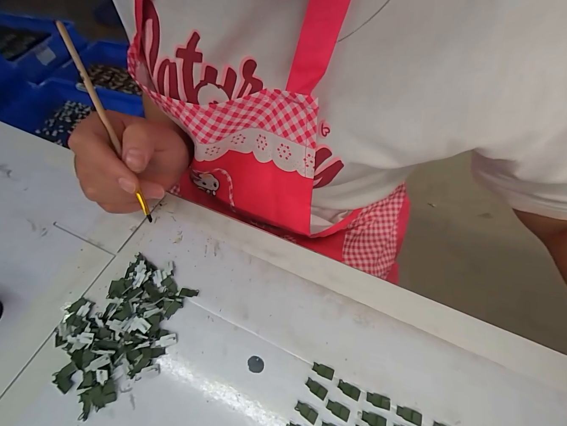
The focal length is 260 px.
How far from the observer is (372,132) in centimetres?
17.8

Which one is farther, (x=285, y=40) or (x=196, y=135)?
(x=196, y=135)

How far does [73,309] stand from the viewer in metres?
0.207

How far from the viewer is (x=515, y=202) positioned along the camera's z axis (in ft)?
0.791

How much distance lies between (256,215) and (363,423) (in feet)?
0.632

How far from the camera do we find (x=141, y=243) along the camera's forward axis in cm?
23.5

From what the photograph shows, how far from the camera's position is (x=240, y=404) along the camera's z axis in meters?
0.171

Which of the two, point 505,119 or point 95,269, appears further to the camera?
point 95,269

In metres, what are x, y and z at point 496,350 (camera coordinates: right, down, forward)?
(0.148, 0.096, 0.179)

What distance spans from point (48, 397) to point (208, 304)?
11.9 cm

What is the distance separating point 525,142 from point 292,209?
0.572 feet

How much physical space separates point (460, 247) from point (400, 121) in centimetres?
113.6

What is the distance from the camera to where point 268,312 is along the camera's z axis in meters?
0.200

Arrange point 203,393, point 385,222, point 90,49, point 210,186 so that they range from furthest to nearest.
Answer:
point 90,49
point 385,222
point 210,186
point 203,393

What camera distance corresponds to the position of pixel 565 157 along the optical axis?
16.3 centimetres

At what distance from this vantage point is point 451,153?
0.169 m

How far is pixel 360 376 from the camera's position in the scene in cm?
17.6

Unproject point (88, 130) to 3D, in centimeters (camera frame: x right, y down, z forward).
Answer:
(-13.0, -5.5, 17.1)

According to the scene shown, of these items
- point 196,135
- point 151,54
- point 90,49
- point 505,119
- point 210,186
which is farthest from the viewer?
point 90,49

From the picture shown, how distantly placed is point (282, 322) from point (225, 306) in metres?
0.046

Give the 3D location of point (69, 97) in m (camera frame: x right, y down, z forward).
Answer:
(-0.670, -0.360, 0.805)

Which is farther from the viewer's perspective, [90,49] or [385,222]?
[90,49]

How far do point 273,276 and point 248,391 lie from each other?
80 millimetres
